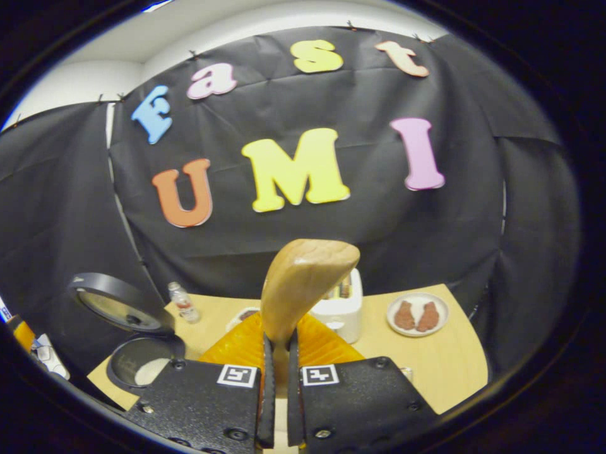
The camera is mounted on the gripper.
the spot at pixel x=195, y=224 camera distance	79.2 centimetres
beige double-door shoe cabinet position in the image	not visible
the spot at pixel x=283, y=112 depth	67.9 centimetres
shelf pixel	no shelf in view
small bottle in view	yep
